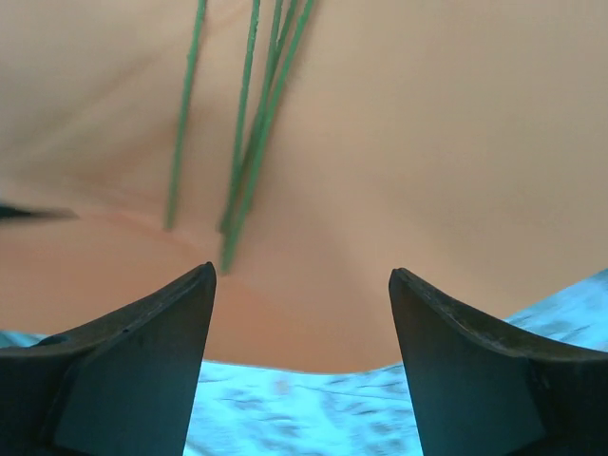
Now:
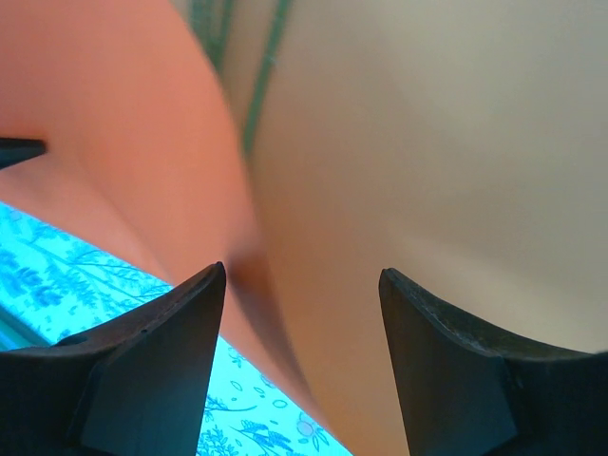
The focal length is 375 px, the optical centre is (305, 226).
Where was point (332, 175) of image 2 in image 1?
[310, 183]
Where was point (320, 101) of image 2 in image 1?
[304, 133]
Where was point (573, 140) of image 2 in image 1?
[456, 166]
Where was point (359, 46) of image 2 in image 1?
[331, 101]
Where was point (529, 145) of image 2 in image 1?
[433, 168]
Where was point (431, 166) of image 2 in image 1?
[376, 179]
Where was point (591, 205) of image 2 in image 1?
[468, 205]
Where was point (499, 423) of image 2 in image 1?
on the gripper
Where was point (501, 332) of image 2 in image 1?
on the gripper
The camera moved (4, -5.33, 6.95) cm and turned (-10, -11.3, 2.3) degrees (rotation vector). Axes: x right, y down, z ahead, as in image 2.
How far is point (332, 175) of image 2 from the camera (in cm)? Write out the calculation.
Match in image 1: (310, 183)
Lens distortion: small
Corrected for the turn = (310, 183) rotated by (10, 11.3, -2.3) degrees = (384, 111)
Disparity in y = 111 - 175 = -64 px
Pixels from centre = 111 - 226 = -115 px
Depth = (focal length * move down - pixels from centre * move ahead) / disparity = (375 * (-5.33) - (-115) * 6.95) / (-64) = (-1998.75 - (-799.25)) / (-64) = -1199.5 / (-64) = 18.7 cm
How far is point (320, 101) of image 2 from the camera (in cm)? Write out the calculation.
Match in image 1: (304, 133)
Lens distortion: small
Corrected for the turn = (304, 133) rotated by (10, 11.3, -2.3) degrees = (376, 55)
Disparity in x = 376 - 320 = 56 px
Pixels from centre = 376 - 305 = 71 px
Depth = (focal length * move right - pixels from centre * move ahead) / disparity = (375 * 4 - 71 * 6.95) / 56 = (1500 - 493.45) / 56 = 1006.55 / 56 = 18.0 cm
